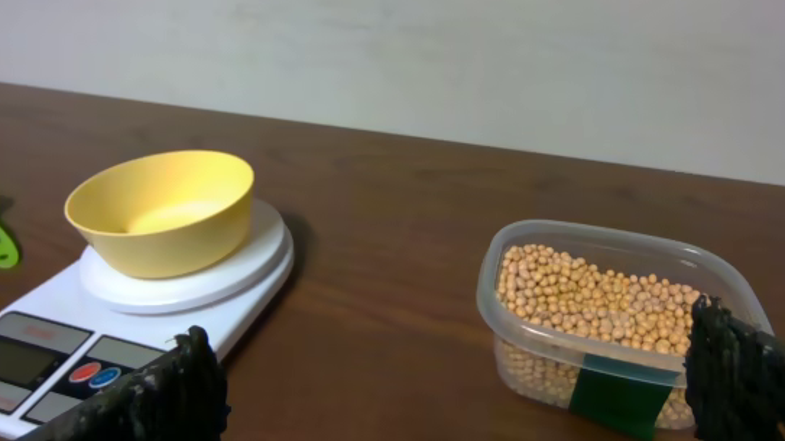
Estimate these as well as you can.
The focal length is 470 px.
Question: If I pad the canvas so the yellow bowl located at (159, 213) ends up centred, which side needs no padding, right or left?
Answer: right

Question: If the camera image were accidentally flipped horizontally twice, which side of the gripper would the display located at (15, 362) be on, right or left?
Answer: left

Question: Should a stitched panorama frame go on the right or left edge to reveal more space on the display's side of the gripper?
Answer: left

